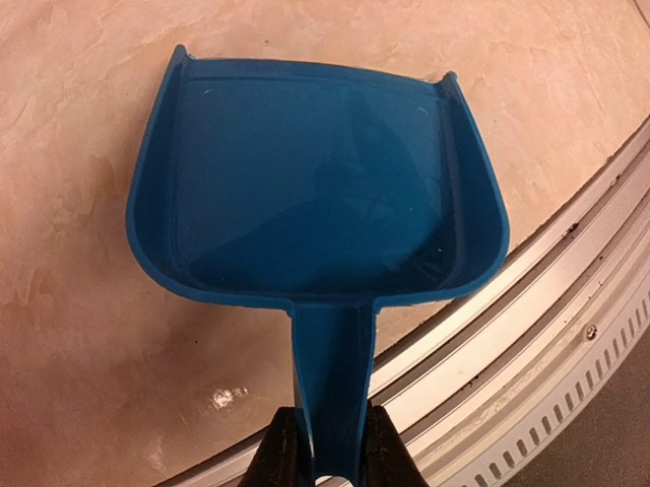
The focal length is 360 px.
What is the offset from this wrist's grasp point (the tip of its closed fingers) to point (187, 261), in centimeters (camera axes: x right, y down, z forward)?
(-4.3, -4.6, 0.9)

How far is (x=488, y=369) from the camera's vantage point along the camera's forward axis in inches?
6.74

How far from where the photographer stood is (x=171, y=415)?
147mm

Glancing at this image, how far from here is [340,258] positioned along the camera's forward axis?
0.362 ft

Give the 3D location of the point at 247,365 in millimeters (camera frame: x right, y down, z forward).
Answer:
(-35, 55, 153)

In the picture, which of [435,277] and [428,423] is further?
[428,423]

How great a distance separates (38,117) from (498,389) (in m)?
0.28

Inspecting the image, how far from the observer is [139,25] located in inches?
5.61

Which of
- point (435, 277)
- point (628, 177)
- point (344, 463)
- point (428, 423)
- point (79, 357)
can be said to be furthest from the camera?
point (628, 177)

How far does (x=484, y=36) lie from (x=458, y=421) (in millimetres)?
218

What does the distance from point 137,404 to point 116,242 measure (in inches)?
3.06

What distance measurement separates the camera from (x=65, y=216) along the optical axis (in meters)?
0.14

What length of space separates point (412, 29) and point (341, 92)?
77mm

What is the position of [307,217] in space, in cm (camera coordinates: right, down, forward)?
(-0.6, -0.8, 11.3)

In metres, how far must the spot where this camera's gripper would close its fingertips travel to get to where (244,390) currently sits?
0.07

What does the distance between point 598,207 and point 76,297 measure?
11.81 inches

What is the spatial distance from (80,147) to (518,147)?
226 millimetres

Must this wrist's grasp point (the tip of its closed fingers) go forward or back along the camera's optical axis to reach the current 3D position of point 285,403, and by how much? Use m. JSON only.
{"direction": "forward", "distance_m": 0.061}

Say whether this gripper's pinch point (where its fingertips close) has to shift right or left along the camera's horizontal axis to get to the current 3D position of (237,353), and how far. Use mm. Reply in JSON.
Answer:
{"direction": "left", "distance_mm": 41}

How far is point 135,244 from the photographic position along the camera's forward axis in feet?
0.27

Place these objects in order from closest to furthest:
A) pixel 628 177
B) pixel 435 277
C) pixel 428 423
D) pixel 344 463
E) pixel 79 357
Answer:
pixel 344 463 < pixel 435 277 < pixel 79 357 < pixel 428 423 < pixel 628 177

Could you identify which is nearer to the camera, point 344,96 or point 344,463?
point 344,463

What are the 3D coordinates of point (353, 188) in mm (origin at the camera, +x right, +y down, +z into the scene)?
(9, -19, 118)

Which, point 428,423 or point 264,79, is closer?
point 264,79

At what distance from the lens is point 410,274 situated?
111 mm

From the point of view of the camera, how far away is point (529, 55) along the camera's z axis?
0.578 ft

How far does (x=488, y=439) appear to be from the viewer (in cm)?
17.0
